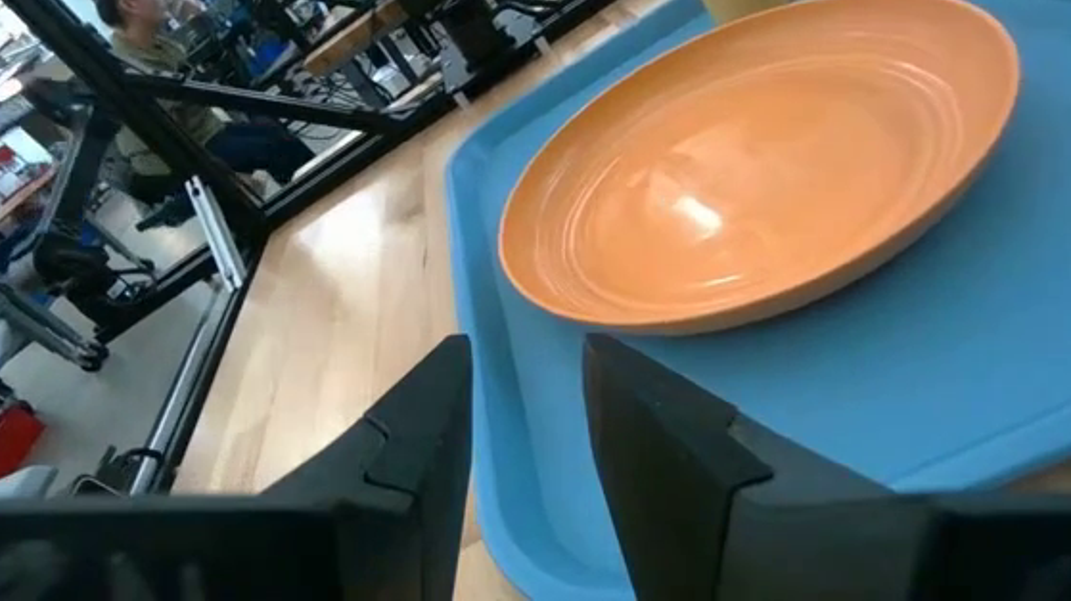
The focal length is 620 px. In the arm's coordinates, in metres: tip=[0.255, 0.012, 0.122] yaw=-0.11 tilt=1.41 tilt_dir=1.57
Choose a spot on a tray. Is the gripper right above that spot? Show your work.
Tray: pixel (922, 374)
Spot straight below the gripper: below the picture
Offset right in the picture ≈ 0.078 m
Offset up in the picture ≈ 0.074 m
Picture right, in the arm's axes = (cos(yaw), sin(yaw)) = (cos(-0.11), sin(-0.11)) = (0.994, -0.110)
Picture up, in the arm's axes = (-sin(yaw), cos(yaw)) = (0.110, 0.994)
Move = offset right × picture right + offset up × picture up = 0.078 × (0.994, -0.110) + 0.074 × (0.110, 0.994) = (0.086, 0.065) m
New position = tip + move = (0.255, 0.012) + (0.086, 0.065) = (0.341, 0.077) m
Length of the move = √(0.086² + 0.065²) = 0.108 m
Lined up (within 0.02 m)? 0.108 ≥ 0.02, so no
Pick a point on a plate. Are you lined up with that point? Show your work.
Plate: pixel (776, 154)
Spot straight below the gripper: below the picture
Offset right in the picture ≈ 0.095 m
Offset up in the picture ≈ 0.231 m
Picture right, in the arm's axes = (cos(yaw), sin(yaw)) = (cos(-0.11), sin(-0.11)) = (0.994, -0.110)
Picture up, in the arm's axes = (-sin(yaw), cos(yaw)) = (0.110, 0.994)
Move = offset right × picture right + offset up × picture up = 0.095 × (0.994, -0.110) + 0.231 × (0.110, 0.994) = (0.120, 0.219) m
New position = tip + move = (0.255, 0.012) + (0.120, 0.219) = (0.375, 0.231) m
Length of the move = √(0.120² + 0.219²) = 0.250 m
Lined up (within 0.02 m)? 0.250 ≥ 0.02, so no
